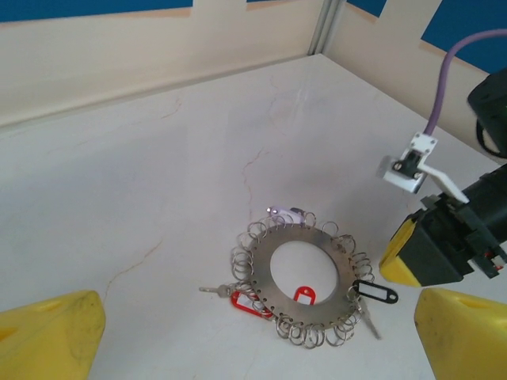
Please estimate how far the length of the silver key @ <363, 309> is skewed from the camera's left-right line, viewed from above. Roughly 77 deg
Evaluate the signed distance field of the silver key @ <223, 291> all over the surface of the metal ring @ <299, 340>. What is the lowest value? Roughly 7 centimetres
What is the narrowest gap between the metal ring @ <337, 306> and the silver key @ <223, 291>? Roughly 2 centimetres
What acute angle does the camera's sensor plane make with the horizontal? Roughly 43 deg
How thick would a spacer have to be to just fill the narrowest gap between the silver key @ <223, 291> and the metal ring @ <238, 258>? Roughly 3 centimetres
